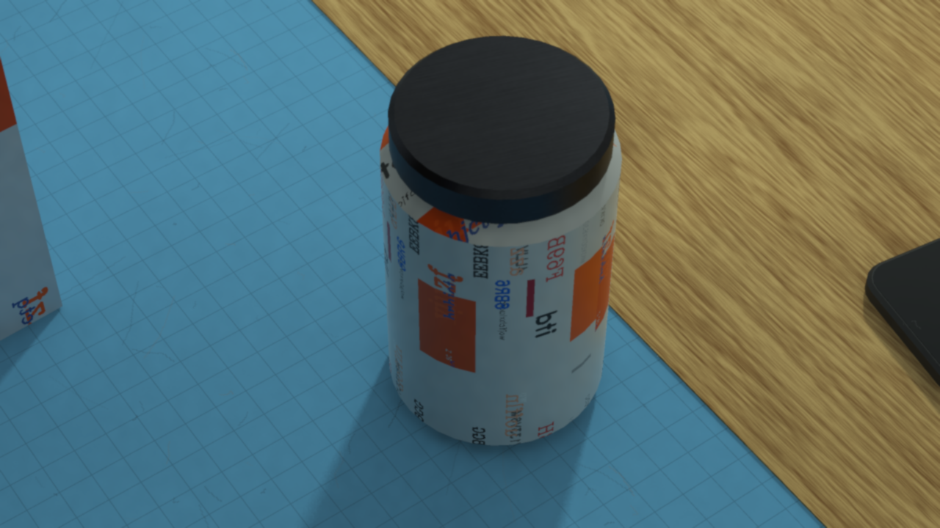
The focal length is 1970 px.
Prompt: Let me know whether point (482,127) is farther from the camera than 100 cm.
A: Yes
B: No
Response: B

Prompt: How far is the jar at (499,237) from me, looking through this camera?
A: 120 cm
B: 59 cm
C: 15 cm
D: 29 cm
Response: B

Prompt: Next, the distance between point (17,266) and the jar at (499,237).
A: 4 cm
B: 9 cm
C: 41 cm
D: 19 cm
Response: D

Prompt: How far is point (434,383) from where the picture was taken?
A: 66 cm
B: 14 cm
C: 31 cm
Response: A

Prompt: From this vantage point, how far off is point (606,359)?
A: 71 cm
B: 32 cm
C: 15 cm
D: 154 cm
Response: A

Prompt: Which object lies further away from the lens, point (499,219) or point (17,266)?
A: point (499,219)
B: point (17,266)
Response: B

